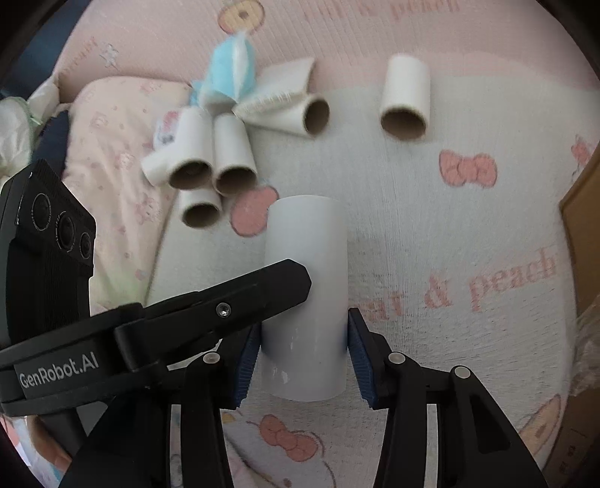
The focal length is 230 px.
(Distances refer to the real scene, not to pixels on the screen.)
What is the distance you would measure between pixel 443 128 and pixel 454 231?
102mm

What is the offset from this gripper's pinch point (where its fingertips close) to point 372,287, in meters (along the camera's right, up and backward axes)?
(0.048, 0.014, -0.020)

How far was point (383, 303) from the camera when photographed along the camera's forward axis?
0.143 m

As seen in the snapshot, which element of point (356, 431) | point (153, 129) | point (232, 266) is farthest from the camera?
point (153, 129)

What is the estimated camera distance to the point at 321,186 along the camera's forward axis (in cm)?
18.8

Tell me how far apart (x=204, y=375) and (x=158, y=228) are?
24.8cm

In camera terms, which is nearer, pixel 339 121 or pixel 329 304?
pixel 329 304

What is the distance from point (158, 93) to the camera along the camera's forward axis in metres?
0.249

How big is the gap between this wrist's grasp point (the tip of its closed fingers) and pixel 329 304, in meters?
0.033

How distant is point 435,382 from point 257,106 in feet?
0.776

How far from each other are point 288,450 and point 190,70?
19.09 inches

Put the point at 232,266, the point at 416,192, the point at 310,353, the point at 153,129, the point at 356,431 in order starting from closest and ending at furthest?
the point at 310,353
the point at 356,431
the point at 416,192
the point at 232,266
the point at 153,129

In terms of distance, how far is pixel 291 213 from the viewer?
0.107 m

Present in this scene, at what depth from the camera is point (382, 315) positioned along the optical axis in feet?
0.463

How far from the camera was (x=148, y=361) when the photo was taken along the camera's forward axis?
49mm

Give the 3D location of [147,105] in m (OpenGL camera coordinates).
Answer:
(-0.235, 0.230, -0.245)

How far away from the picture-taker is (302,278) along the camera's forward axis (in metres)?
0.096

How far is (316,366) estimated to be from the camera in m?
0.096

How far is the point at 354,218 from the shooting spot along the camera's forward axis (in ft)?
0.552

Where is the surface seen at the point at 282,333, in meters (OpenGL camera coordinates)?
(-0.008, -0.036, -0.100)

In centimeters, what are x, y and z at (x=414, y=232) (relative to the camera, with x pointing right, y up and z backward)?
(8.1, 1.5, -14.7)

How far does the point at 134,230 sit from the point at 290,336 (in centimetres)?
25.4

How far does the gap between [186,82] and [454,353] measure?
1.549 ft

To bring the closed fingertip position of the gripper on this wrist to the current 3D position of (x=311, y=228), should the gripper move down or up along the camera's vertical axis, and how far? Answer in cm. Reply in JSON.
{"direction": "up", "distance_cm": 4.8}

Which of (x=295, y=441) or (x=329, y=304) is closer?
(x=329, y=304)

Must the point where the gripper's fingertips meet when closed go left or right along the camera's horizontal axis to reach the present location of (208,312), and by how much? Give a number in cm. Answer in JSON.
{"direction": "left", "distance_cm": 2.9}

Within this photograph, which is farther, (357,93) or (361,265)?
(357,93)
